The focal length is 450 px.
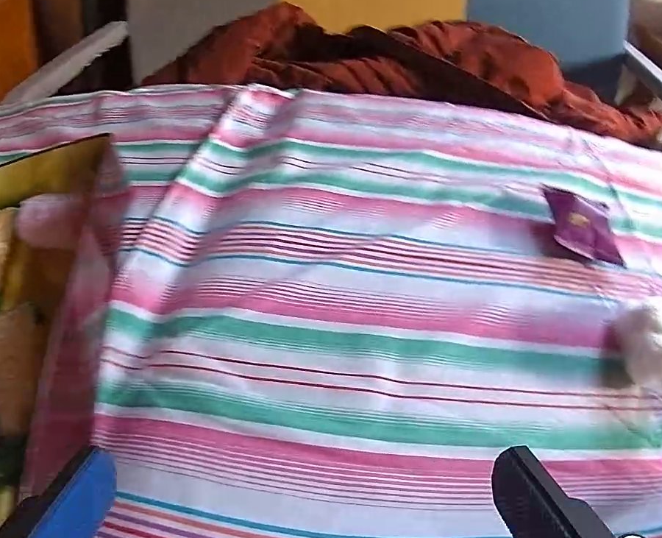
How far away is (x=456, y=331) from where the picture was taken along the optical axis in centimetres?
23.1

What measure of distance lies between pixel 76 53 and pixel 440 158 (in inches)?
31.92

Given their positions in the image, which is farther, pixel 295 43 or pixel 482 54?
pixel 295 43

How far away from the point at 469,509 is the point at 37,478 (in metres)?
0.17

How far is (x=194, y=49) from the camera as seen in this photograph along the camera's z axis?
0.57 meters

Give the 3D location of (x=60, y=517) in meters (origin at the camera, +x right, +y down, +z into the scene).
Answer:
(-0.056, 0.051, 0.071)

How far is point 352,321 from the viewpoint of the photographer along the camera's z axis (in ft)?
0.77

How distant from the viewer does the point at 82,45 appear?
2.588 ft

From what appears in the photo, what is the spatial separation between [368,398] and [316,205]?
0.14 m

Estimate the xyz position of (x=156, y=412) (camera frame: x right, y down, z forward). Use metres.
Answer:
(-0.082, 0.066, 0.193)

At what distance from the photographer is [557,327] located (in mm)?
235

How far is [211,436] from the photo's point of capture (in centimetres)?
18.5

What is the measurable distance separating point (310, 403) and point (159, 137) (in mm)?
298

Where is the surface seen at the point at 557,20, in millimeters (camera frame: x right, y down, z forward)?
(476, -530, 760)

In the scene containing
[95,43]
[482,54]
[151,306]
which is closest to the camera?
[151,306]

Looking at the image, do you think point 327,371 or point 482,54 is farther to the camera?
point 482,54

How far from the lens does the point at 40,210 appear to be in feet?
0.84

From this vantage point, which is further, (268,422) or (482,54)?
(482,54)

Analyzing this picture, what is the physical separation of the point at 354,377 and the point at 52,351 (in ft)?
0.45

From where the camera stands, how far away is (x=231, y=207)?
0.31m

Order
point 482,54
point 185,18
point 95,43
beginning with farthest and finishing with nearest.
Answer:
point 185,18
point 95,43
point 482,54

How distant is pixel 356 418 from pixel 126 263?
0.17 meters

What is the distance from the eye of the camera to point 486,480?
0.567 ft
